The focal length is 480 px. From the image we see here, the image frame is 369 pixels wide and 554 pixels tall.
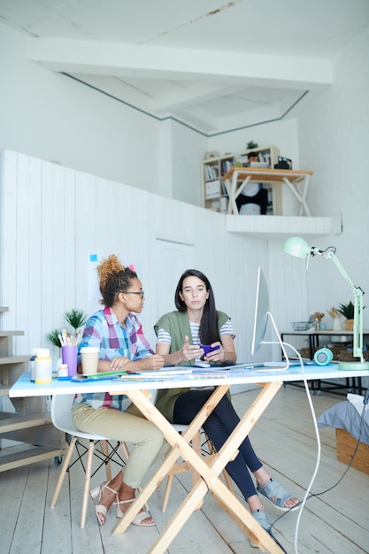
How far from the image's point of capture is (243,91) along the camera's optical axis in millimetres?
7141

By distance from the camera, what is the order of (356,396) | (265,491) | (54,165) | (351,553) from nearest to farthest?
(351,553) → (265,491) → (356,396) → (54,165)

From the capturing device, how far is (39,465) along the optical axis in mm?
3230

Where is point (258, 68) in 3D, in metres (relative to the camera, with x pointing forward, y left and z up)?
(6.00, -0.92, 2.59)

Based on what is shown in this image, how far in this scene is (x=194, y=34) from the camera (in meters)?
5.46

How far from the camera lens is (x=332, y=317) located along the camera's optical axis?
6.15m

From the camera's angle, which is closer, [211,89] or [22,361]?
[22,361]

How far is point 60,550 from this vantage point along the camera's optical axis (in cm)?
191

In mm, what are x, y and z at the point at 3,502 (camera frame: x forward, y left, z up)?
(2471, 926, -1155)

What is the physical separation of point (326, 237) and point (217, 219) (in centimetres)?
158

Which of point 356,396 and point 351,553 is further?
point 356,396

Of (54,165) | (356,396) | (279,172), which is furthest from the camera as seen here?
(279,172)

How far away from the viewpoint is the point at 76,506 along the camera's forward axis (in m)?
2.39

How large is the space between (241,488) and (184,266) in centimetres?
393

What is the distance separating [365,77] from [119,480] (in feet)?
17.5

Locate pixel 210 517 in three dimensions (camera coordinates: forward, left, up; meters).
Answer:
(2.23, -0.12, -1.11)

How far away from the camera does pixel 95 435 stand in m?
2.09

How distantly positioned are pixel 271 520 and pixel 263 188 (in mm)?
5592

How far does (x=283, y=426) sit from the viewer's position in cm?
418

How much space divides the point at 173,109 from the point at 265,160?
5.10 ft

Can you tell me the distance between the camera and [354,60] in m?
5.82

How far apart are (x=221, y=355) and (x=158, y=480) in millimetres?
608
